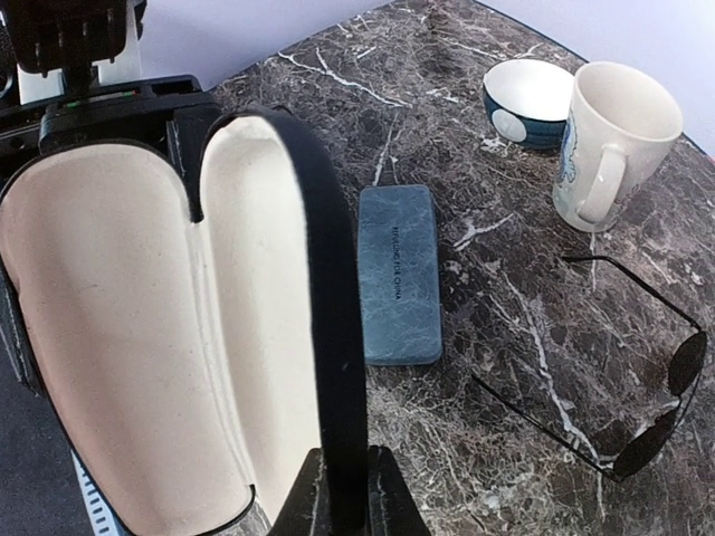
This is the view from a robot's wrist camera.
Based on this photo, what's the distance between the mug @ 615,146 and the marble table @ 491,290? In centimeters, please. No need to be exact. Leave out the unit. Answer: 16
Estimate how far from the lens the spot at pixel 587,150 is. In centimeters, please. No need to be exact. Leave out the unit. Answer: 24
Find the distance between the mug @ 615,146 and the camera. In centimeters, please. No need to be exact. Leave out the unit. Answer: 21
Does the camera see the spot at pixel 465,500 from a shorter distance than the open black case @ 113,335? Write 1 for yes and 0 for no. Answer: 0
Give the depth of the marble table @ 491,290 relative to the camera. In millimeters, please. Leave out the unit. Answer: 316
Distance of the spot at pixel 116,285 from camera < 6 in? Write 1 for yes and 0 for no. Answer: 1
